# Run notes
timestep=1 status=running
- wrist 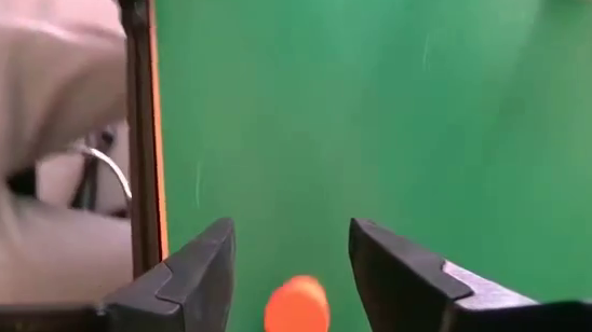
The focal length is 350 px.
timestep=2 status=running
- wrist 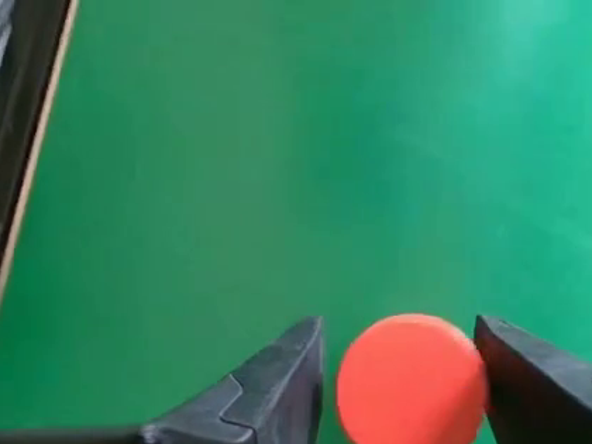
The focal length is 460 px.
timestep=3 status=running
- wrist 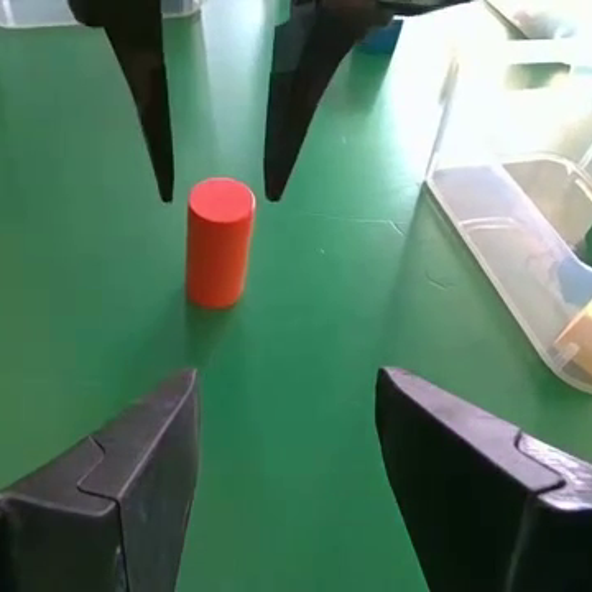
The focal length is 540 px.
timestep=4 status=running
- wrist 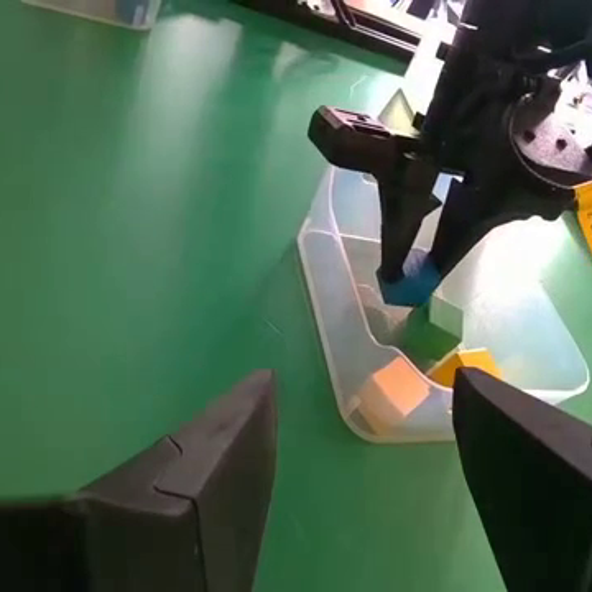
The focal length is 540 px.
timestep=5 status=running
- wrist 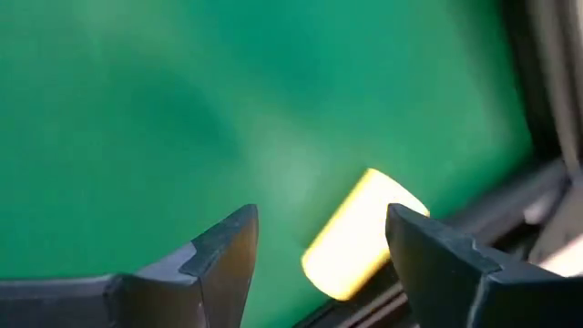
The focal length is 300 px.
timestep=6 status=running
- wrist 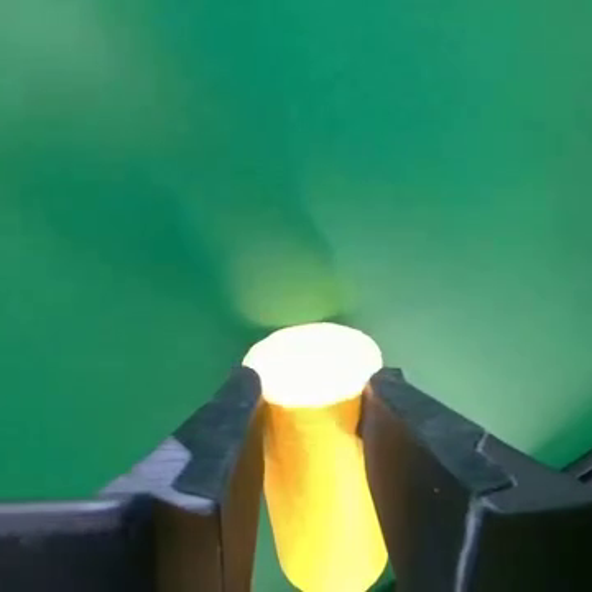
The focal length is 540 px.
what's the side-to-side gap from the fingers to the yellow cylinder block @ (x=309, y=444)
From here, 0.2 cm to the left.
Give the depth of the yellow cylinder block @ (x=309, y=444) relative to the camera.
10.5 cm, roughly.
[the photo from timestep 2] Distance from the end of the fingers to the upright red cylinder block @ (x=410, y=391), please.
My estimate: 2.6 cm.
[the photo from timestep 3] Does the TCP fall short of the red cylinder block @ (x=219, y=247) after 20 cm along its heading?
No
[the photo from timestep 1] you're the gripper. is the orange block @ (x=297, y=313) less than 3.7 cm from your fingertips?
No
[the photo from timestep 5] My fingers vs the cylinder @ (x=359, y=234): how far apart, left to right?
2.5 cm to the right, approximately.
